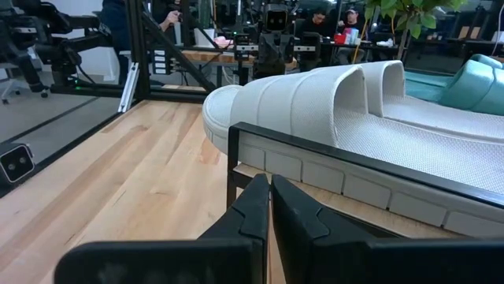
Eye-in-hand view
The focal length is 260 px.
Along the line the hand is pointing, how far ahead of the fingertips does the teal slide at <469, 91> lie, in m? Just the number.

0.162

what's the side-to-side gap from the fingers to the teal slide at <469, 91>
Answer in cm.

21.0 to the right

